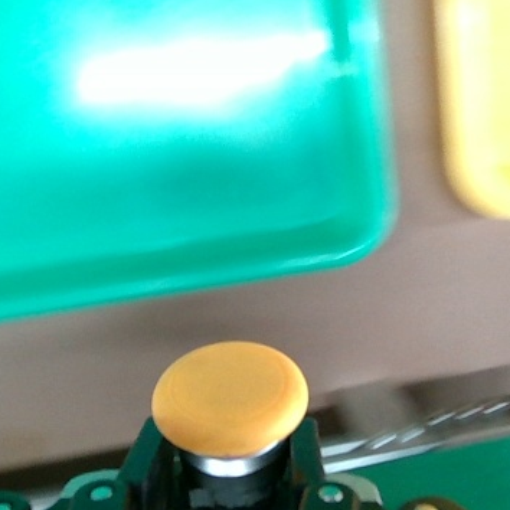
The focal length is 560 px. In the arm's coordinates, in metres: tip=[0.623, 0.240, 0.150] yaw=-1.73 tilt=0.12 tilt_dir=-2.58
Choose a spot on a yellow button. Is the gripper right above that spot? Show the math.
Yellow button: at (232, 398)
Where the gripper would land: (233, 453)
Offset right in the picture ~ 0.000 m
Offset up in the picture ~ 0.027 m
Picture right, in the arm's axes = (cos(yaw), sin(yaw)) = (cos(-1.73), sin(-1.73)) = (-0.159, -0.987)
Picture up, in the arm's axes = (-sin(yaw), cos(yaw)) = (0.987, -0.159)
Move = offset right * picture right + offset up * picture up = 0.000 * (-0.159, -0.987) + 0.027 * (0.987, -0.159) = (0.027, -0.004) m
New position = tip + move = (0.623, 0.240) + (0.027, -0.004) = (0.650, 0.236) m
Distance to move = sqrt(0.027**2 + (-0.004)**2) = 0.027 m
Lined up (within 0.02 m)? 0.027 >= 0.02, so no
